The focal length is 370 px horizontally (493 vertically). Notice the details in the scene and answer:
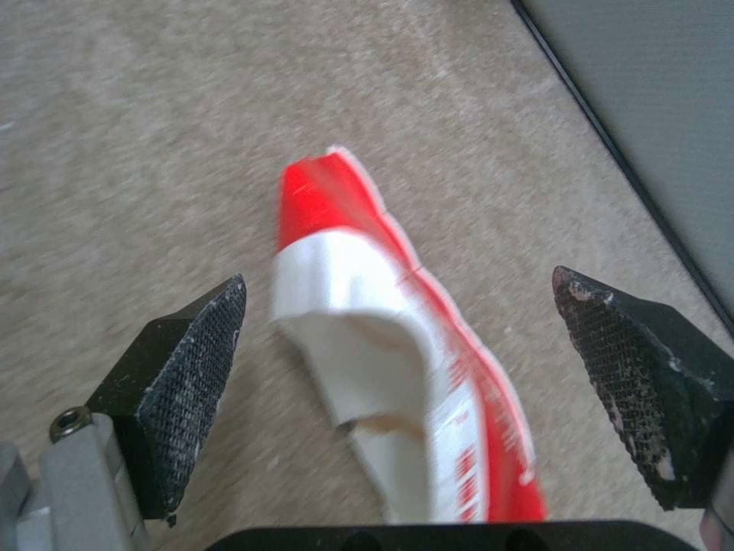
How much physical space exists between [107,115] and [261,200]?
0.250ft

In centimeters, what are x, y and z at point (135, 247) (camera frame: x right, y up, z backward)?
(-10.2, 1.0, -16.2)

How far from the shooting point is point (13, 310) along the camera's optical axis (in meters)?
0.134

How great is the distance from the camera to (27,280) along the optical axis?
0.139m

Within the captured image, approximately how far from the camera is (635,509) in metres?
0.273

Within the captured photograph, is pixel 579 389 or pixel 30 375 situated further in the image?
pixel 579 389

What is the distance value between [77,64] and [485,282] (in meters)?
0.260

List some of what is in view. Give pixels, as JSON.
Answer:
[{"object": "wrapper", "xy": [381, 337]}]

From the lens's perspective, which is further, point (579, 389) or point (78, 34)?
point (579, 389)

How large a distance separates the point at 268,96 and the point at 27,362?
0.516 feet

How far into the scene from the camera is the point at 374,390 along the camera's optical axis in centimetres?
14.8

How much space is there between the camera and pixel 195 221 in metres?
0.180

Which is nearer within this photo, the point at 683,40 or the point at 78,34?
the point at 78,34

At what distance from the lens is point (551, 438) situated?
0.254 m

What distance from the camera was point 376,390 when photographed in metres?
0.147

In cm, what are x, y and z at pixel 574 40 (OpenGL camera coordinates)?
(29.3, 25.3, -52.0)

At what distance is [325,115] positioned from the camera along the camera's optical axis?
9.85 inches
